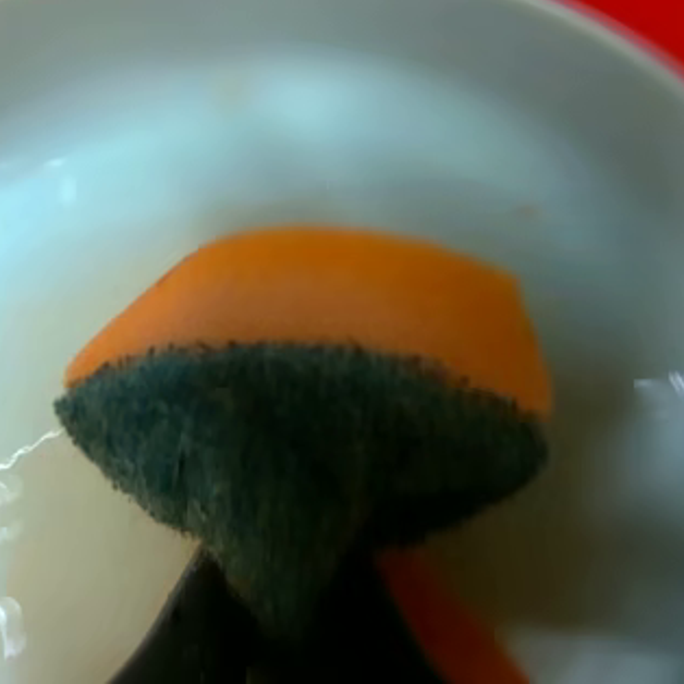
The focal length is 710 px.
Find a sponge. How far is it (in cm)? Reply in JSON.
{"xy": [308, 399], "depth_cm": 7.2}
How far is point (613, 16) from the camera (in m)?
0.11
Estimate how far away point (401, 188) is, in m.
0.10
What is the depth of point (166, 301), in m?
0.08
